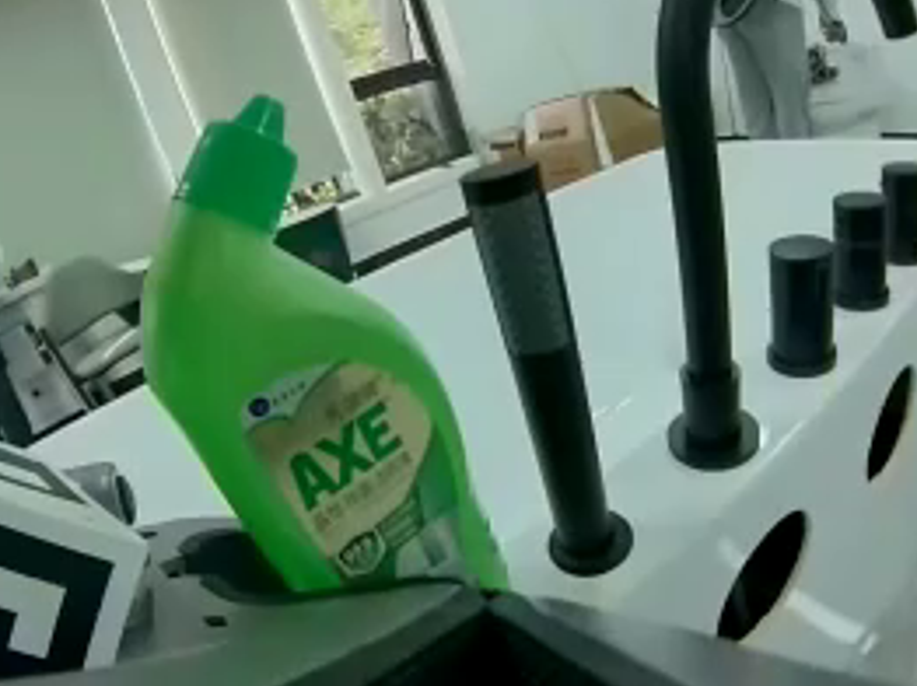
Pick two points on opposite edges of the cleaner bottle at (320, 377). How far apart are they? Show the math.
Actual span ≈ 7.2 cm
Edge pixels: (195, 451), (403, 329)
Span in pixels = √((403 − 195)² + (451 − 329)²) = 241 px
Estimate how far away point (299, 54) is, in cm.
276.5
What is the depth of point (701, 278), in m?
0.237
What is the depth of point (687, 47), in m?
0.196
